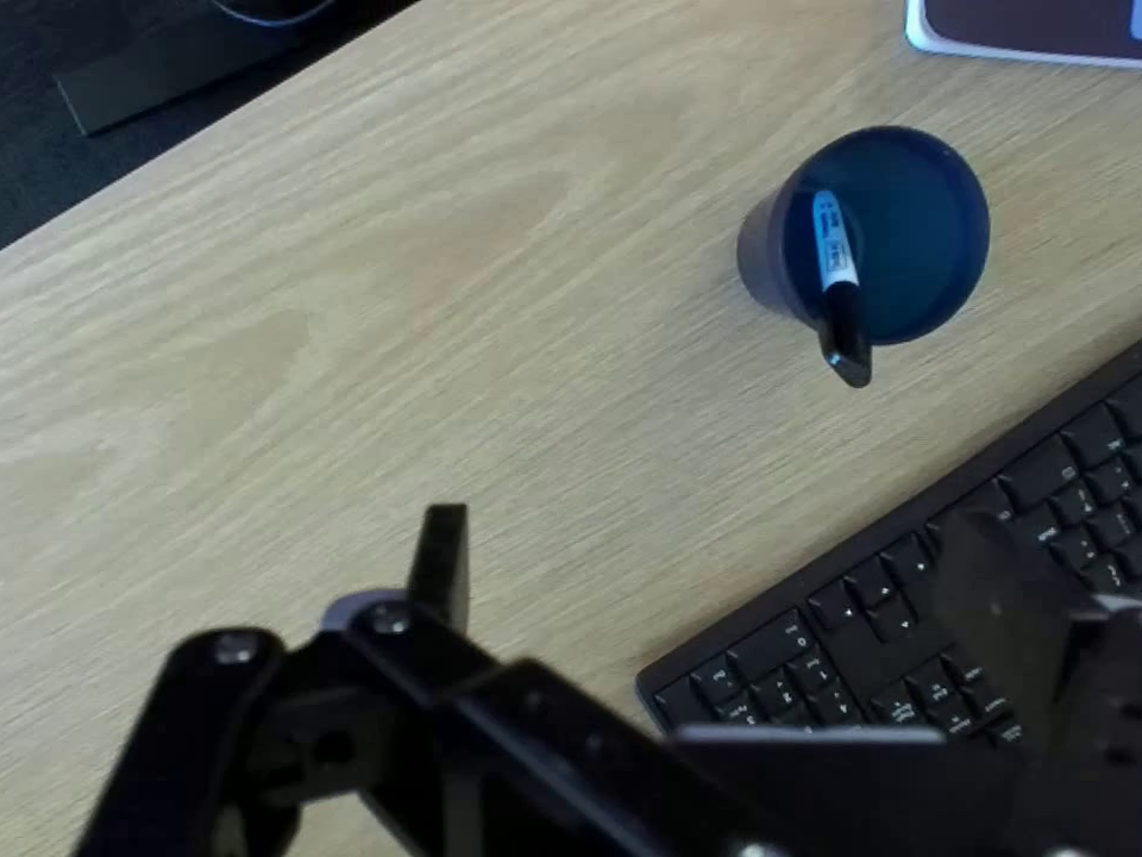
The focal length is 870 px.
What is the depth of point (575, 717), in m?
0.089
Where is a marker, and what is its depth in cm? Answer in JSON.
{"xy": [846, 341], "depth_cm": 28.8}
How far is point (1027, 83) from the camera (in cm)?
38.8
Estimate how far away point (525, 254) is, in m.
0.384
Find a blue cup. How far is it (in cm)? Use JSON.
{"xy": [904, 186], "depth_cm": 30.4}
